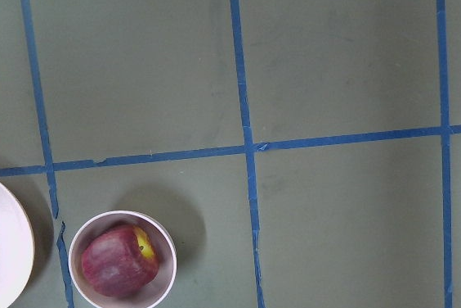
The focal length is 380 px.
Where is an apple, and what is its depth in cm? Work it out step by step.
Position in the image: (120, 261)
Edge pixels: (98, 236), (142, 288)
Size in pixels = sqrt((142 - 98)**2 + (288 - 236)**2) = 68 px
Real size ~ 7.4 cm
Distance = focal length * real size / size in pixels = 380 * 7.4 / 68 = 41.4 cm
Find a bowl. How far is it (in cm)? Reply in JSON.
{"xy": [169, 281], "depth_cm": 43.9}
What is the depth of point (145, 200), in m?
0.464
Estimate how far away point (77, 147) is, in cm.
45.4
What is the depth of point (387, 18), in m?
0.433
